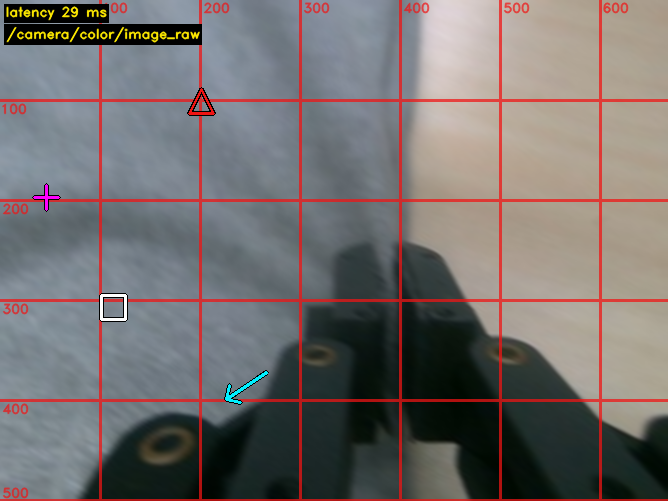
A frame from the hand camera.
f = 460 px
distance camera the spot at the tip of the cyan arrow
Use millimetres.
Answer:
95 millimeters.
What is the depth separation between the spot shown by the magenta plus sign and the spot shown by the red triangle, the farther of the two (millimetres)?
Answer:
23 millimeters.
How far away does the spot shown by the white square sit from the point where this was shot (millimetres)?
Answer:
108 millimeters.
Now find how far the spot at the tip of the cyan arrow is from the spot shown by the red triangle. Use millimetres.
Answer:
99 millimeters.
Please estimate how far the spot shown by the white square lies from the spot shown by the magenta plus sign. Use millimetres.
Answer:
43 millimeters.
